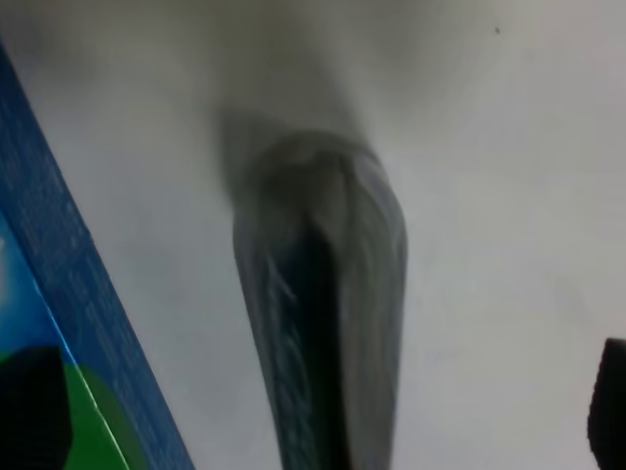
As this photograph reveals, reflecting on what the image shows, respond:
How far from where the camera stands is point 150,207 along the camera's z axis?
0.658 feet

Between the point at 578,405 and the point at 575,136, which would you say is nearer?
the point at 575,136

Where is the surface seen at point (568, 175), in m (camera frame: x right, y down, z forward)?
(0.079, -0.019, 0.202)

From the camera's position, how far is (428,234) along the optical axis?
20.7 cm

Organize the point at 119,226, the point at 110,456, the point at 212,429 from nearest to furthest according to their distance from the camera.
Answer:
the point at 110,456, the point at 119,226, the point at 212,429

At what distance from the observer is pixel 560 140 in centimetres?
19.9

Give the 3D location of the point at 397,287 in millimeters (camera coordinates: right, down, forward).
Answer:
(28, 17, 212)

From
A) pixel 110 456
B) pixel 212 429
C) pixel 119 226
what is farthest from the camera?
pixel 212 429

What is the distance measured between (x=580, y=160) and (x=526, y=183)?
0.02 metres

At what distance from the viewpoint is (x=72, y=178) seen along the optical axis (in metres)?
0.20

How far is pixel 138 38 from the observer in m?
0.18

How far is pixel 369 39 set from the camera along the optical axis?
0.612 feet

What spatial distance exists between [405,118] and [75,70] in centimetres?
9.6

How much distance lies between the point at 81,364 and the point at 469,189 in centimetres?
12.4

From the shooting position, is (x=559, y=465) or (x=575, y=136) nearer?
(x=575, y=136)

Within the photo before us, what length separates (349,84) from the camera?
0.19 meters

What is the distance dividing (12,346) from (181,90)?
83 mm

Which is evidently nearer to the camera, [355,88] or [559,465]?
[355,88]

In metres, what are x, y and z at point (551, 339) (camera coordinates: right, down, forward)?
(0.081, 0.035, 0.222)

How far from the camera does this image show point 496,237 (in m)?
0.21

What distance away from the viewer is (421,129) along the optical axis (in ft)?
0.64

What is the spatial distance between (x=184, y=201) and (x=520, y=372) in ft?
0.42

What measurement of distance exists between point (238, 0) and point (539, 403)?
0.17m
